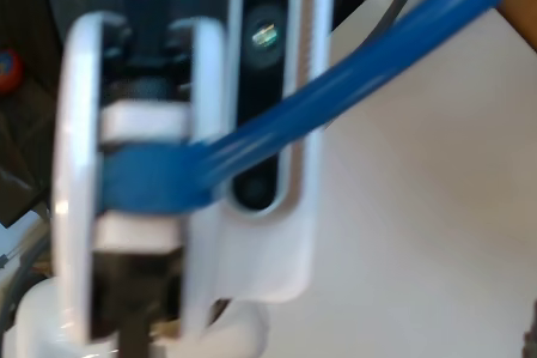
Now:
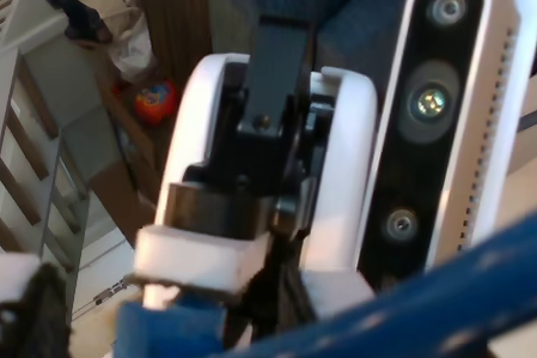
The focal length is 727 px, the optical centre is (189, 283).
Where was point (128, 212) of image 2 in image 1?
out of view
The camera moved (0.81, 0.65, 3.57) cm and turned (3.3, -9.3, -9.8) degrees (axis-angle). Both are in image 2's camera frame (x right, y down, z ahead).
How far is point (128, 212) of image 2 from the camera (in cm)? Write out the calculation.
Same point in image 1: out of view, so can't triangulate
Depth by eye ≈ 395.1 cm
